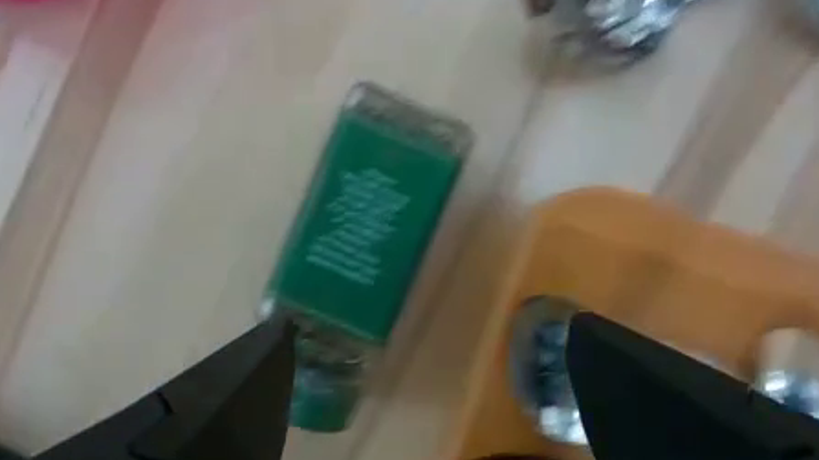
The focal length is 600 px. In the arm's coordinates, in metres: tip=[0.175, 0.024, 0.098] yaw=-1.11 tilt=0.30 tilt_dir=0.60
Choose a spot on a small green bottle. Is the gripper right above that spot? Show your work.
Small green bottle: pixel (365, 239)
Spot straight below the gripper: (423, 284)
Offset right in the picture ≈ -0.017 m
Offset up in the picture ≈ 0.014 m
Picture right, in the arm's axes = (cos(yaw), sin(yaw)) = (cos(-1.11), sin(-1.11)) = (0.445, -0.896)
Picture up, in the arm's axes = (-sin(yaw), cos(yaw)) = (0.896, 0.445)
Move = offset right × picture right + offset up × picture up = -0.017 × (0.445, -0.896) + 0.014 × (0.896, 0.445) = (0.005, 0.021) m
Goal = tip + move = (0.175, 0.024) + (0.005, 0.021) = (0.180, 0.045) m
Length of the move = √(0.005² + 0.021²) = 0.022 m
Lined up (within 0.02 m)? 0.022 ≥ 0.02, so no
